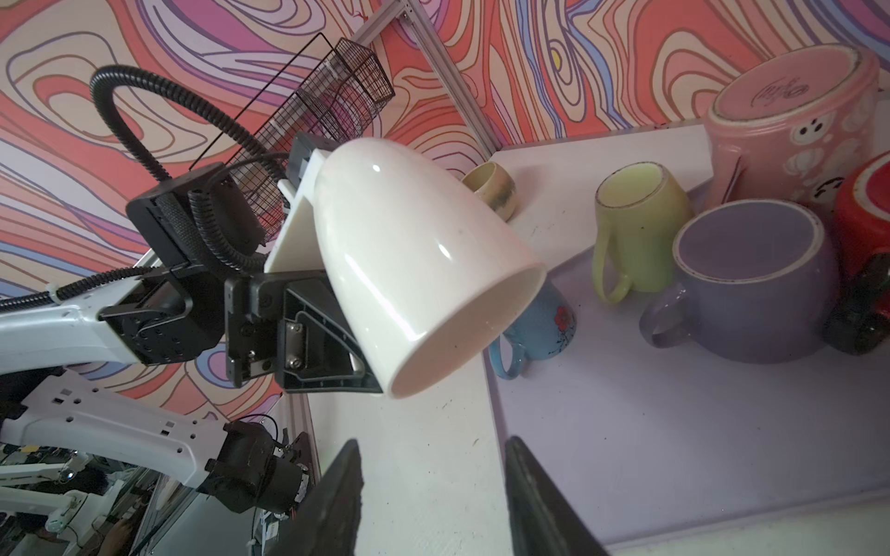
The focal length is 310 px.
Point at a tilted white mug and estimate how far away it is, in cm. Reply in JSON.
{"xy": [418, 260], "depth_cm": 11.3}
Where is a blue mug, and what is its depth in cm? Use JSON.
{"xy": [548, 323], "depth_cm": 32.7}
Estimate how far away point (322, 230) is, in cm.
14.1
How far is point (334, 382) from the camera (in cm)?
18.1
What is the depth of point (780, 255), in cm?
19.4
